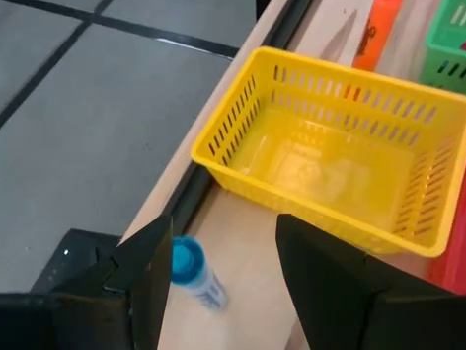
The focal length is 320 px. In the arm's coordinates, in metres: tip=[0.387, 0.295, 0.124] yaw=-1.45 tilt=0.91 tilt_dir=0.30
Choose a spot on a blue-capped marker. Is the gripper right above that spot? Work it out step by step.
Blue-capped marker: at (195, 273)
Where the gripper would land: (257, 298)
Offset right in the picture ≈ -0.015 m
Offset up in the picture ≈ -0.009 m (as if seen from straight overhead; perspective puts the point's pixel above the landing spot)
Picture right, in the arm's axes = (cos(yaw), sin(yaw)) = (cos(-1.45), sin(-1.45)) = (0.121, -0.993)
Picture up, in the arm's axes = (-sin(yaw), cos(yaw)) = (0.993, 0.121)
Move = offset right × picture right + offset up × picture up = -0.015 × (0.121, -0.993) + (-0.009) × (0.993, 0.121) = (-0.011, 0.014) m
New position = tip + move = (0.387, 0.295) + (-0.011, 0.014) = (0.376, 0.309) m
Length of the move = √((-0.011)² + 0.014²) = 0.018 m
Lined up (within 0.02 m)? 0.018 < 0.02, so yes
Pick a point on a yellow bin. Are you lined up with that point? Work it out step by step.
Yellow bin: at (330, 177)
Where the gripper would land: (257, 298)
Offset right in the picture ≈ 0.065 m
Offset up in the picture ≈ 0.085 m
Picture right, in the arm's axes = (cos(yaw), sin(yaw)) = (cos(-1.45), sin(-1.45)) = (0.121, -0.993)
Picture up, in the arm's axes = (-sin(yaw), cos(yaw)) = (0.993, 0.121)
Move = offset right × picture right + offset up × picture up = 0.065 × (0.121, -0.993) + 0.085 × (0.993, 0.121) = (0.092, -0.054) m
New position = tip + move = (0.387, 0.295) + (0.092, -0.054) = (0.479, 0.241) m
Length of the move = √(0.092² + (-0.054)²) = 0.107 m
Lined up (within 0.02 m)? 0.107 ≥ 0.02, so no
